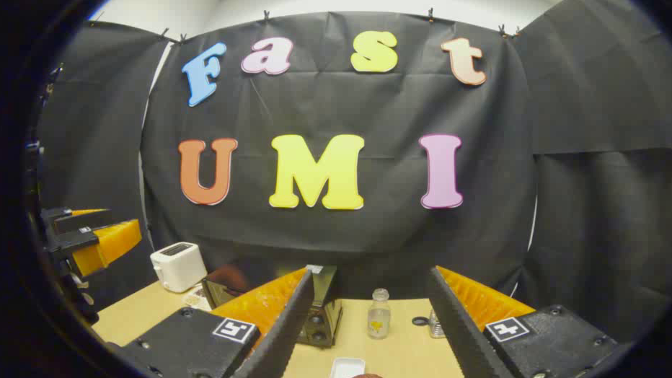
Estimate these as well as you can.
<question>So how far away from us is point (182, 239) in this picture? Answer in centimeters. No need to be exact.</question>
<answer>94</answer>
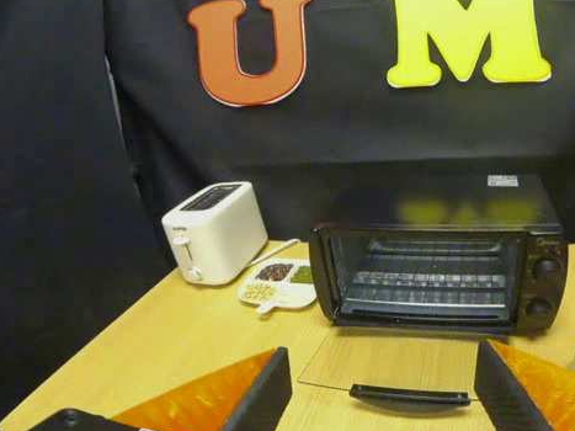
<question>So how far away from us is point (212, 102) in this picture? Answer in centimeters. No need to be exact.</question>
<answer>87</answer>
